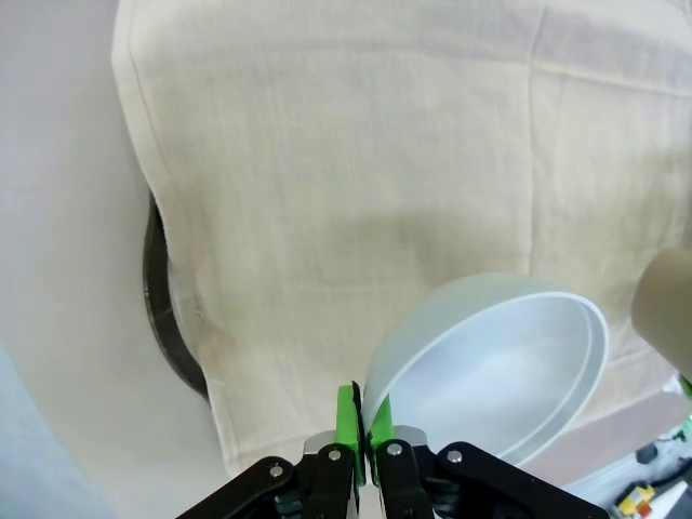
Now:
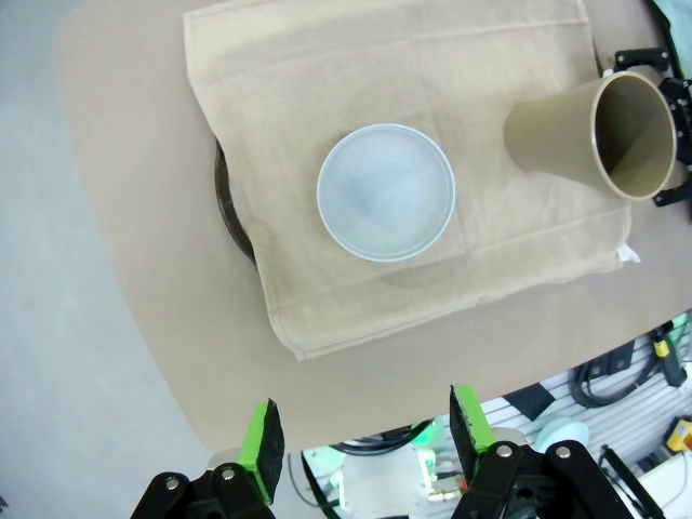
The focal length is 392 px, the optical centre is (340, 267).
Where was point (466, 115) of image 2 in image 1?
[575, 209]
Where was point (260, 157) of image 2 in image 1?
[230, 232]
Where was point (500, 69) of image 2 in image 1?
[629, 146]
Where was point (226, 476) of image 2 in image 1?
on the gripper
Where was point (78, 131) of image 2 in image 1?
out of view
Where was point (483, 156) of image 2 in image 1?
[576, 271]
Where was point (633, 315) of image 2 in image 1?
[640, 425]
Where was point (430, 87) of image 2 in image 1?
[543, 155]
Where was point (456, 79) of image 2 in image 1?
[578, 150]
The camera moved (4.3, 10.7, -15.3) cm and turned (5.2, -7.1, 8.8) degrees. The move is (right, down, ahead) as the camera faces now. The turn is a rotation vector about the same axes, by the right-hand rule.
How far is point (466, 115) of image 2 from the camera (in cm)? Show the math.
In image 1: (575, 209)
Lens distortion: too large to triangulate
Depth ~ 34.9 cm
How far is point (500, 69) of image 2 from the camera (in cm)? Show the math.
In image 1: (629, 146)
Lens distortion: too large to triangulate
Depth ~ 34.1 cm
